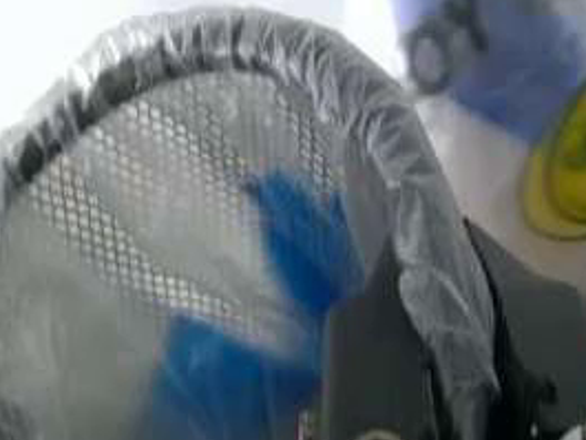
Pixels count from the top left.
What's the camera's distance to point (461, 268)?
It's about 11.0 centimeters away.

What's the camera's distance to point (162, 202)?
It's about 18.6 centimeters away.

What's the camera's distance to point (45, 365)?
It's about 21.0 centimeters away.

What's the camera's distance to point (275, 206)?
It's about 17.1 centimeters away.

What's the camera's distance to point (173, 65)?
It's about 17.0 centimeters away.

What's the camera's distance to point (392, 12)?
It's about 40.4 centimeters away.

